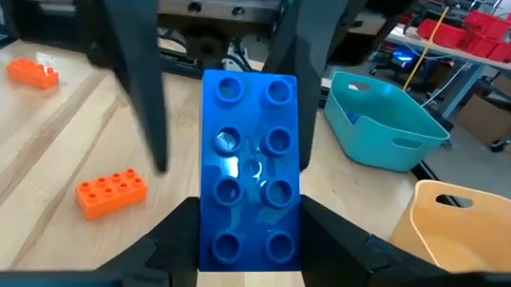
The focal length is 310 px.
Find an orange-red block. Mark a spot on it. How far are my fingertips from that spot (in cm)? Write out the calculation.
Where the fingertips would meet: pixel (245, 207), depth ≈ 10.9 cm
Orange-red block: pixel (115, 191), depth ≈ 30.1 cm
Forward = object depth − fingertip depth = 30.1 − 10.9 = 19.2 cm
Right of the fingertips ≈ -10.9 cm
Down from the fingertips ≈ 1.7 cm
Straight-line distance = √(forward² + right² + down²) = √(19.2² + (-10.9)² + 1.7²) = 22.1 cm
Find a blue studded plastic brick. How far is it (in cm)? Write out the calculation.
Pixel: (250, 195)
Edges: (249, 73), (249, 270)
Apparent size = 270 − 73 = 197 px
True size ≈ 6.5 cm
Distance = focal length × true size / apparent size = 310 × 6.5 / 197 = 10.2 cm
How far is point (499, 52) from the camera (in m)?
2.10
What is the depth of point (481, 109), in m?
2.84
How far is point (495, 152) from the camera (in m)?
2.69
